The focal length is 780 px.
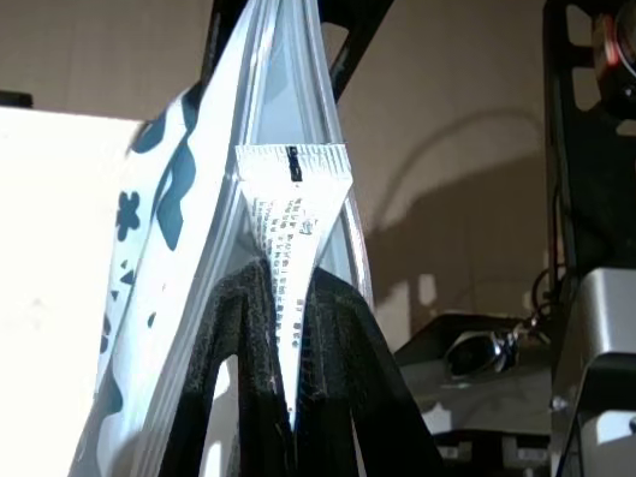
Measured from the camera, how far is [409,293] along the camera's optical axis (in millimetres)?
1167

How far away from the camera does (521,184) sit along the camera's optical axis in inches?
50.22

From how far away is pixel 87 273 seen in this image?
284 mm

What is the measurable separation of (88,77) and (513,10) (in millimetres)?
723

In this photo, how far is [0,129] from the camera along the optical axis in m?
0.302

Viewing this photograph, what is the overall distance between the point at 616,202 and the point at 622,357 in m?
0.100

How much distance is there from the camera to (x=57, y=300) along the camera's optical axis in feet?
0.910

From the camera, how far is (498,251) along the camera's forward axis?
1.223m

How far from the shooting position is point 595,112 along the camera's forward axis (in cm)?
53.7

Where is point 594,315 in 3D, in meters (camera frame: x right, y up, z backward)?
(0.156, -0.045, -0.470)

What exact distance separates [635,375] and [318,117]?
0.389m

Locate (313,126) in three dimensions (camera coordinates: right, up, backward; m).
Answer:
(-0.001, 0.018, -0.131)

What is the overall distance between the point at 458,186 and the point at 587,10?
2.266 feet

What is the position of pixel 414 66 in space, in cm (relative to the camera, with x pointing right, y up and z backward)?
(14.8, 27.4, -132.7)

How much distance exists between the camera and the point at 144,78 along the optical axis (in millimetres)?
1209

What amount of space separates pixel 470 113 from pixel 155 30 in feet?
1.693

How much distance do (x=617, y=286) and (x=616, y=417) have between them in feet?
0.251

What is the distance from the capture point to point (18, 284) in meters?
0.277
